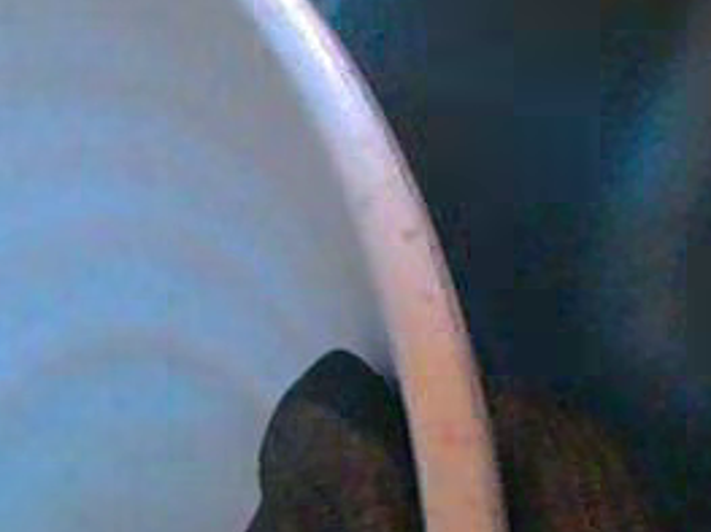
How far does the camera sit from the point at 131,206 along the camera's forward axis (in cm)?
13.1

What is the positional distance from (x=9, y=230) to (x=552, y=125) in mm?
334

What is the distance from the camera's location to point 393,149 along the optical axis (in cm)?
7.4

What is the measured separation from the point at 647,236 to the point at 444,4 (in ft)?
0.406

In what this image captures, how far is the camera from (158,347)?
134 millimetres

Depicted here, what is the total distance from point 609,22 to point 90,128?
36.0 centimetres

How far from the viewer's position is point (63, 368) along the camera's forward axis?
0.477ft

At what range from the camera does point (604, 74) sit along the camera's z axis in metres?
0.455

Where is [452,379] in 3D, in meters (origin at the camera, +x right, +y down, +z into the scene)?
(0.006, 0.007, 0.067)

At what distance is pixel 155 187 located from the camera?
0.127 m

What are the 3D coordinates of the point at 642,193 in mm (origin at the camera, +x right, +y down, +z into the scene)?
(118, -29, 453)

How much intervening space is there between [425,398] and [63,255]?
85 millimetres

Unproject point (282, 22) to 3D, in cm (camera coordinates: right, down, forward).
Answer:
(-0.5, -1.7, 7.7)

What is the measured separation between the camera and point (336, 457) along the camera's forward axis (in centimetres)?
7.2

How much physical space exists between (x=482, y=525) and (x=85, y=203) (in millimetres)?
85

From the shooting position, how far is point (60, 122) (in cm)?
13.1

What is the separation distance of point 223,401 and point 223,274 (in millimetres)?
16

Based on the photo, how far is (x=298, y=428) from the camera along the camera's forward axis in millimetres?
77
